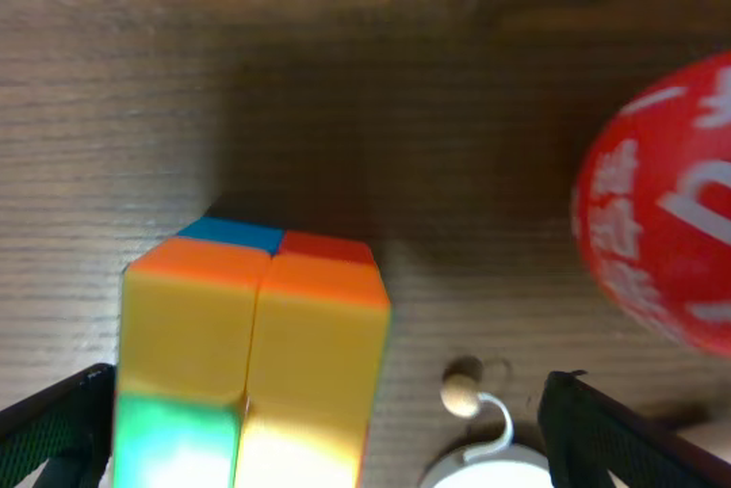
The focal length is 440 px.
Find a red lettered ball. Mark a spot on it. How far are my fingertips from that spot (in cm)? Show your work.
Where the fingertips would meet: pixel (325, 403), depth ~ 9.5 cm
Red lettered ball: pixel (669, 191), depth ~ 7.7 cm
Forward = object depth - fingertip depth = 7.7 - 9.5 = -1.8 cm
Right of the fingertips ~ 6.1 cm
Down from the fingertips ~ -4.4 cm
Total distance = sqrt(forward**2 + right**2 + down**2) = sqrt((-1.8)**2 + 6.1**2 + (-4.4)**2) = 7.7 cm
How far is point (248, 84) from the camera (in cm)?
11.7
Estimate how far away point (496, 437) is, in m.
0.141
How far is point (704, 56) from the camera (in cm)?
11.6
